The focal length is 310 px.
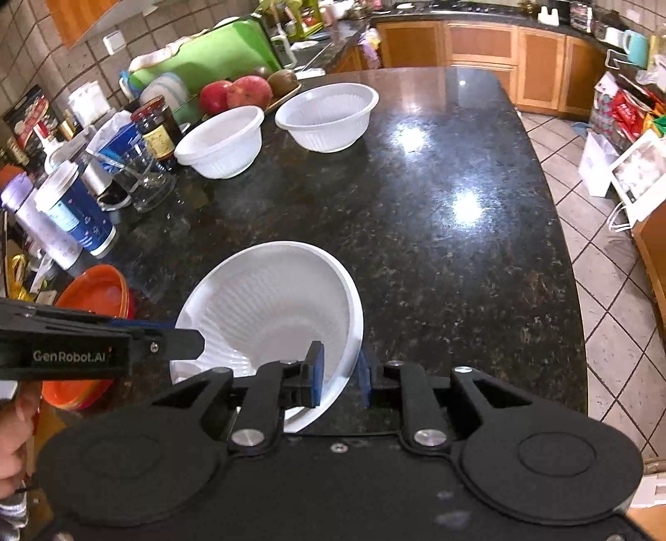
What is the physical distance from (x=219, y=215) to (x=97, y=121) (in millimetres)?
431

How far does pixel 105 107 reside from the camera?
0.438 meters

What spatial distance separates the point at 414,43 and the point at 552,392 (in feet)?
8.324

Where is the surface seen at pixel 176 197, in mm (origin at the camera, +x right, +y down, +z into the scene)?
(-247, -115, 409)

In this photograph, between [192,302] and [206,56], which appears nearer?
[192,302]

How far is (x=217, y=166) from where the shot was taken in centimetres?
35.7

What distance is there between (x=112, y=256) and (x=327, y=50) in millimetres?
1406

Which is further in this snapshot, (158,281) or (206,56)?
(206,56)

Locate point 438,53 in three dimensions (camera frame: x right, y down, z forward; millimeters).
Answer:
(748, -1712, 1866)

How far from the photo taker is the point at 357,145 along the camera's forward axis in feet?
1.235

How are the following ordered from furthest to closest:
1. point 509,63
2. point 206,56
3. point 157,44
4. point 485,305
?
point 509,63 → point 157,44 → point 206,56 → point 485,305

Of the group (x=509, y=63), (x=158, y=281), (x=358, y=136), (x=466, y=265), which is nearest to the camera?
(x=466, y=265)

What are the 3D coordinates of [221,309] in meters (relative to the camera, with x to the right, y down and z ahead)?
(-0.081, 0.023, 0.198)

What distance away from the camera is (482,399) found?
0.067m

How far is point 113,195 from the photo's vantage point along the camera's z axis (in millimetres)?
418

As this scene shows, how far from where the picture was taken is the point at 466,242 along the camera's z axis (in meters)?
0.256

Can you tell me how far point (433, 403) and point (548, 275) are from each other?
0.708ft

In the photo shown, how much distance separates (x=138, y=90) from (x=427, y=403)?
996 millimetres

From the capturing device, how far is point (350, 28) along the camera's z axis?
5.070 ft

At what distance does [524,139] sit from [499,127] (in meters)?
0.041

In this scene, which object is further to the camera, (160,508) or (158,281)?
(158,281)

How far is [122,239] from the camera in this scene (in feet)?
1.275

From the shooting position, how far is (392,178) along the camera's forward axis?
12.79 inches
